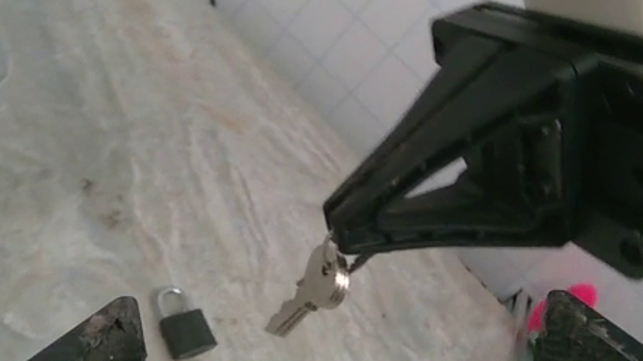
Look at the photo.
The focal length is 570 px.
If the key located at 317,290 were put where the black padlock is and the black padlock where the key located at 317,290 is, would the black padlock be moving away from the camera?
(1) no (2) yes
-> (1)
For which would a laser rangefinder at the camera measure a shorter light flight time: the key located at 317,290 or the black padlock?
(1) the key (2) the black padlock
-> (1)
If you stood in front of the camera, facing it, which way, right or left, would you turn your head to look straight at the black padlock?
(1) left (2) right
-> (2)
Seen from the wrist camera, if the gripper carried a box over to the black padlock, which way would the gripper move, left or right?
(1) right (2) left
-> (2)
